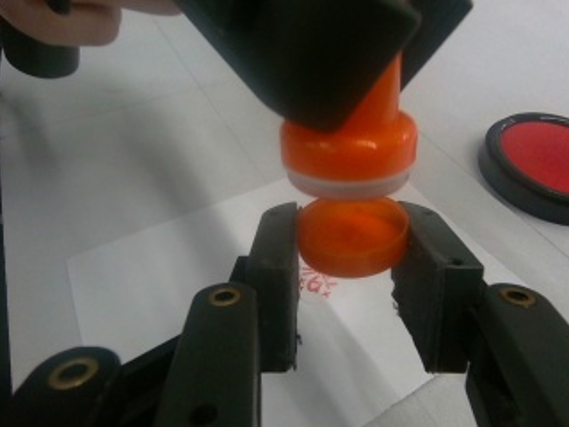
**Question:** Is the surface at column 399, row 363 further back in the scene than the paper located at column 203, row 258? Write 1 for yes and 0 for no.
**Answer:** 0

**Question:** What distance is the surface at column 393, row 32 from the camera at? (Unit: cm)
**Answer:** Maybe 5.0 centimetres.

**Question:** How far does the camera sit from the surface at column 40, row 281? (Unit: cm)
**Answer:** The surface at column 40, row 281 sits about 15.0 centimetres away.

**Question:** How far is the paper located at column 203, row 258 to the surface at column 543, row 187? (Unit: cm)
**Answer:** Straight line: 14.7 centimetres.

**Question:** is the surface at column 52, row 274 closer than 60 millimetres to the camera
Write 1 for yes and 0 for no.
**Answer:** 0

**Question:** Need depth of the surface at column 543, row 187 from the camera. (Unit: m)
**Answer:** It's roughly 0.160 metres from the lens.

